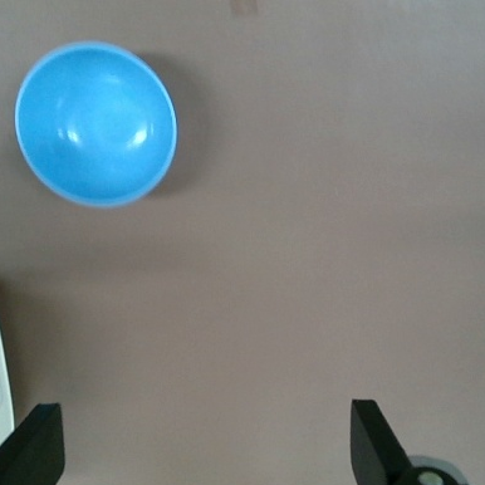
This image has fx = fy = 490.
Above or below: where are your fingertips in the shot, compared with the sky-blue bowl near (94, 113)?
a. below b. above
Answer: a.
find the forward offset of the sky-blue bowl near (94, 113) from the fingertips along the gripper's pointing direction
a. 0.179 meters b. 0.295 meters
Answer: b.
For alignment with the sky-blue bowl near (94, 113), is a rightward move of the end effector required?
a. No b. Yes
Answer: a.
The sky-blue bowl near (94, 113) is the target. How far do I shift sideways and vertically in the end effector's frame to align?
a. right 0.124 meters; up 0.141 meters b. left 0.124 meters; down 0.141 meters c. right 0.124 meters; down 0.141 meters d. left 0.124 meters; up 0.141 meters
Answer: d.
